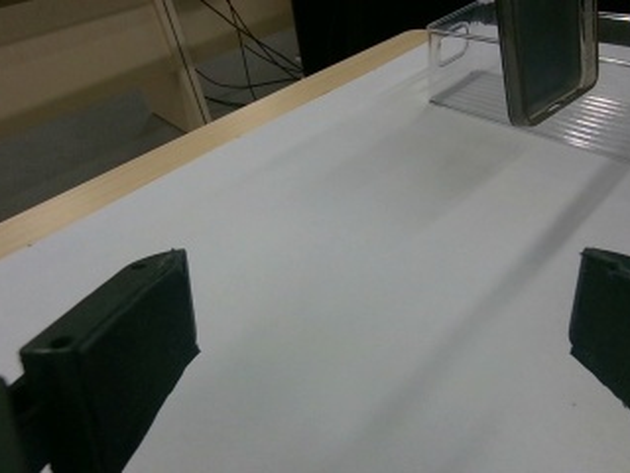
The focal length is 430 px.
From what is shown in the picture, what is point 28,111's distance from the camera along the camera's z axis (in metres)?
1.423

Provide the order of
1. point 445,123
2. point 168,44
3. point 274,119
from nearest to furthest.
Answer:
point 445,123
point 274,119
point 168,44

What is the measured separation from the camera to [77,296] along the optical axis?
0.982ft

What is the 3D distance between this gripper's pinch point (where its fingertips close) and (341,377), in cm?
13.0

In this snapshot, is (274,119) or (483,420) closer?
(483,420)

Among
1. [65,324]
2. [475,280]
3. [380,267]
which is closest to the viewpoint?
[65,324]

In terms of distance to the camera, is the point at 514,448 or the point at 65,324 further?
the point at 514,448

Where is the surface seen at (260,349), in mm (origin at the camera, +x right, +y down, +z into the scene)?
(-30, 64, 245)

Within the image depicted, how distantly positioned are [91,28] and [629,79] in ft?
5.098

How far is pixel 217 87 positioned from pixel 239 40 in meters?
0.520

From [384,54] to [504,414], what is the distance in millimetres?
516

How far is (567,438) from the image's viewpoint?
0.183m

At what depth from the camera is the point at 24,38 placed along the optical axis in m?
1.333

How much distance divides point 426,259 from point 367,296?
0.049 m

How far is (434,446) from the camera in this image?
0.191m

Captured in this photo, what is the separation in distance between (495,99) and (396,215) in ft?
0.628

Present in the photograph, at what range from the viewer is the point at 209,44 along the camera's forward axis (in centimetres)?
165.4

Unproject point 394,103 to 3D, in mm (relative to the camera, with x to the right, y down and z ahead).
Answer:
(84, -139, 442)

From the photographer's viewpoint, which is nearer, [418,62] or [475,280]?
[475,280]

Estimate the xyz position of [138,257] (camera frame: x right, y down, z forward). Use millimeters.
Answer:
(-128, 15, 322)

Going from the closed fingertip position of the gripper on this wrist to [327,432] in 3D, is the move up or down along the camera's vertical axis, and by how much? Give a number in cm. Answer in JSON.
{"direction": "down", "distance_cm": 8.6}

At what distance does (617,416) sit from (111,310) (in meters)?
0.219

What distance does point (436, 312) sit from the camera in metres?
0.245

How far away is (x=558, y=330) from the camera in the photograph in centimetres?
22.4

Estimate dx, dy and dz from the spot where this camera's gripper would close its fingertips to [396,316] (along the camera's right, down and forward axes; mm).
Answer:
(29, 39, 134)

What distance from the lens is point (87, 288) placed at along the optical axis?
0.303 m

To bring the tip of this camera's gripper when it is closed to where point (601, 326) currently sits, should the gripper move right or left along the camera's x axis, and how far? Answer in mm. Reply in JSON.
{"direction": "right", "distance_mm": 40}
